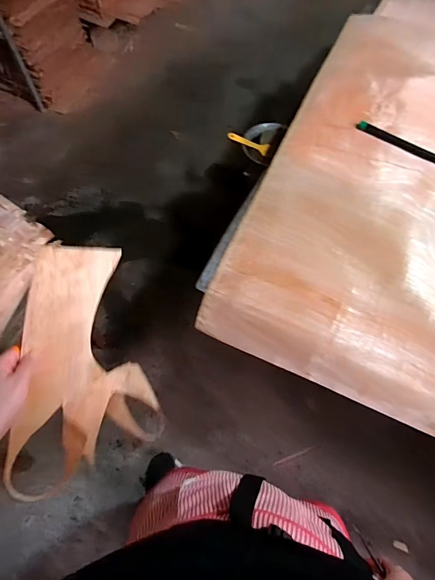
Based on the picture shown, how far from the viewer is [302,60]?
243.2 cm

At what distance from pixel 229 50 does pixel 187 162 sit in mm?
1008

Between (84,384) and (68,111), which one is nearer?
(84,384)

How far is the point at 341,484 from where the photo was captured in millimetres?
1297

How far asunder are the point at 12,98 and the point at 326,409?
2.229m

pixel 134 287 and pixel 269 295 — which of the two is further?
pixel 134 287

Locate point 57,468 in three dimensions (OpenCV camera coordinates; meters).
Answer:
(-0.588, 0.655, 1.368)

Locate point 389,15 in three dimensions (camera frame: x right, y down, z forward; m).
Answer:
(0.560, -0.896, 1.213)

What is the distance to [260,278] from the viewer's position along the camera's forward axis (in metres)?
0.841

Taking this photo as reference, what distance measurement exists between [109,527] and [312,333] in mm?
1045

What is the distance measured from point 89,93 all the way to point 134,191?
0.671m

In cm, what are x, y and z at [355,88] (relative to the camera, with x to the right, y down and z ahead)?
(40.0, -58.6, 108.0)

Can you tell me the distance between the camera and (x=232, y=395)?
1.483 meters

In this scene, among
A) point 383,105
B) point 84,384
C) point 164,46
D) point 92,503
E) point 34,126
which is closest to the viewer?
point 84,384

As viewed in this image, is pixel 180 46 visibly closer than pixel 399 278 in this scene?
No

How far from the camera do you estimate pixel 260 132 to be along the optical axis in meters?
1.149

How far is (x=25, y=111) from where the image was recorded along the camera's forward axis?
2.107m

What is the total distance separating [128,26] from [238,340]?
240.0cm

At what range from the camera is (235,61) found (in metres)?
2.492

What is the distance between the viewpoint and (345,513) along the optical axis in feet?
4.137

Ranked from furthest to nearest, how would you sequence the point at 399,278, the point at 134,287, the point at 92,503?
the point at 134,287 → the point at 92,503 → the point at 399,278

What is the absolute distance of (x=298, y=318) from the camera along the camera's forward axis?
817 mm

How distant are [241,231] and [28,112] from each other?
1.866 meters
